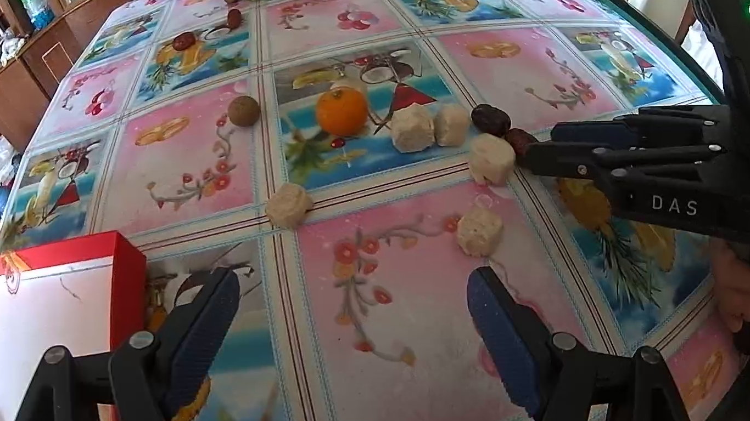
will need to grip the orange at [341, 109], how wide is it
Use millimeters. around 32 millimeters
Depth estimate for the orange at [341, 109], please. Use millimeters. around 200 millimeters
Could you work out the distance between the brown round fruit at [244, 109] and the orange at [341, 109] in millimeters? around 71 millimeters
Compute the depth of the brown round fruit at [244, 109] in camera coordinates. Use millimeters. around 220 millimeters
